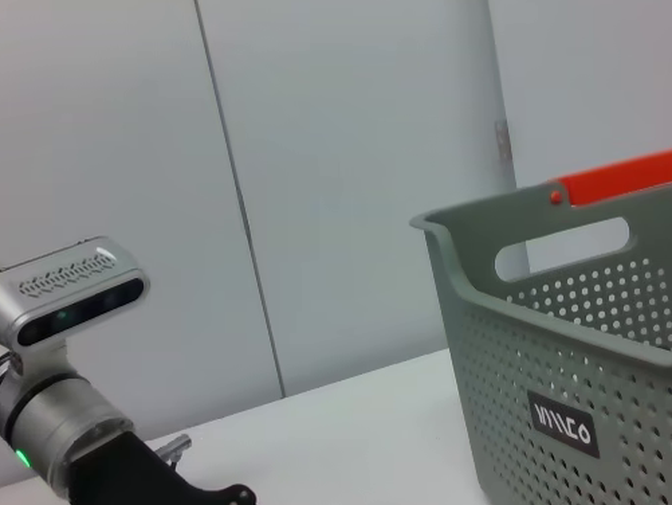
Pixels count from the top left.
(1) Along the viewing direction, how far away is the surface at (364, 235)?
Solution: 0.875m
(2) What's the range from the camera to the surface at (427, 71)?
Solution: 0.866m
(3) What's the length of the vector from the surface at (427, 71) to the surface at (364, 235)?
Solution: 0.186m
